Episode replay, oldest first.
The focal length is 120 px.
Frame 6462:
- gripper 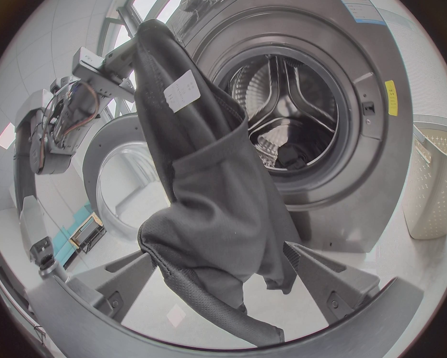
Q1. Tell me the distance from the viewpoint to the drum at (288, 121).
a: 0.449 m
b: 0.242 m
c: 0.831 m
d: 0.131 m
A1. a

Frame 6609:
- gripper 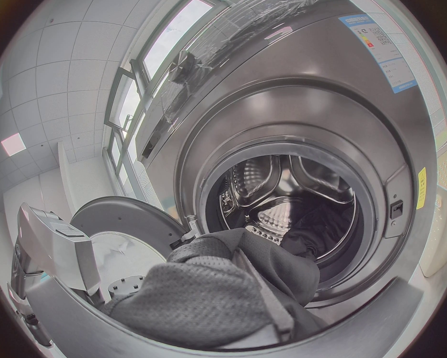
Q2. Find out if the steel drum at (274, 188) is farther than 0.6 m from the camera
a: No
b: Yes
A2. a

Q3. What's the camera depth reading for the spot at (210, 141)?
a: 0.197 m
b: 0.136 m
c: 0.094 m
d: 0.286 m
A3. a

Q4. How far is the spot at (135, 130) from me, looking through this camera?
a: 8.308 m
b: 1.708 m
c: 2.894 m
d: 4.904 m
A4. b

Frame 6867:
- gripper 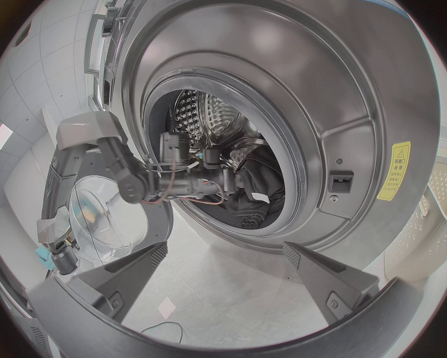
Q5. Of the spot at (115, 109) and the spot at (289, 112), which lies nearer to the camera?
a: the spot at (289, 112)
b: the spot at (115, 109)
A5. a

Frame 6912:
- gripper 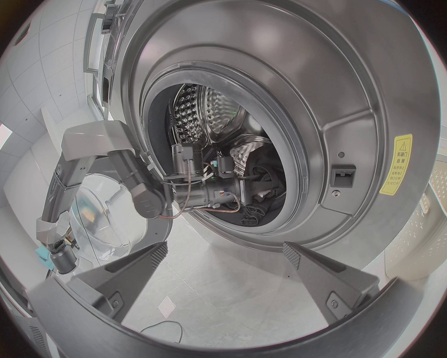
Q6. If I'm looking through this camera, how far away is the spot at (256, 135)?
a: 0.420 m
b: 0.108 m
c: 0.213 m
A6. a

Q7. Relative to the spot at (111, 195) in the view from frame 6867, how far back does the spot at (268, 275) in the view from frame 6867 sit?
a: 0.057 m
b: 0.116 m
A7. b

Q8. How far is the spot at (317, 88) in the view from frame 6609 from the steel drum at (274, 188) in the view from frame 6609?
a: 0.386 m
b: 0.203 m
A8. a

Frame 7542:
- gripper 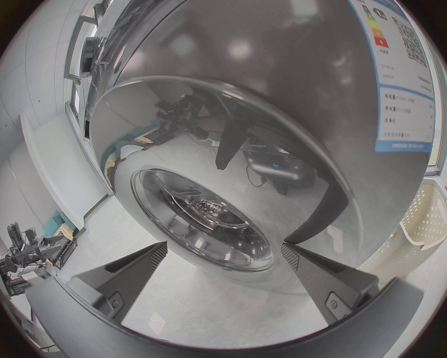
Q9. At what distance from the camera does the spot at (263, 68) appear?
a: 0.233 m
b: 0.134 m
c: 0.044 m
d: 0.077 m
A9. c

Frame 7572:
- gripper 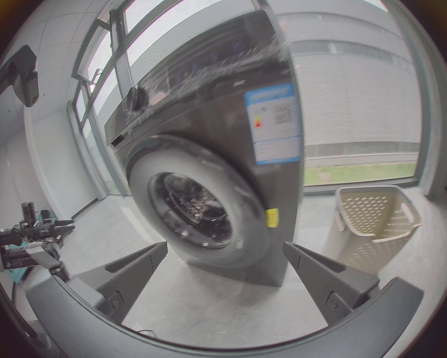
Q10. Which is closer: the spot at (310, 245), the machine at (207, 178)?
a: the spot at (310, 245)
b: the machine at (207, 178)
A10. b

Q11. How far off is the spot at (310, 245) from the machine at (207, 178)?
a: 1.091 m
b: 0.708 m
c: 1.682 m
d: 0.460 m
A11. b

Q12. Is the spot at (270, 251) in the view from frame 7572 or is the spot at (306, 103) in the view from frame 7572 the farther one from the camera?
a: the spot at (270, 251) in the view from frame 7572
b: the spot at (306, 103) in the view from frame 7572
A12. b

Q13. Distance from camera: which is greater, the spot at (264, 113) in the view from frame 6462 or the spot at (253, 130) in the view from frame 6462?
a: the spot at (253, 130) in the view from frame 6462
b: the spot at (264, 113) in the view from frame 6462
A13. a

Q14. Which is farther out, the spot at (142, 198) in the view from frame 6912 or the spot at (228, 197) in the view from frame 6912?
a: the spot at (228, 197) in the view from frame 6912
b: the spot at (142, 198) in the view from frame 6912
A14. a

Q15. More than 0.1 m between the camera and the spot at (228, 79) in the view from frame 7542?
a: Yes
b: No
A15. b

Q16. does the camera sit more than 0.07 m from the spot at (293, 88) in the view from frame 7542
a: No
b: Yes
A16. a

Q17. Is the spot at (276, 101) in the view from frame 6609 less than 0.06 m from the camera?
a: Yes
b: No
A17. b

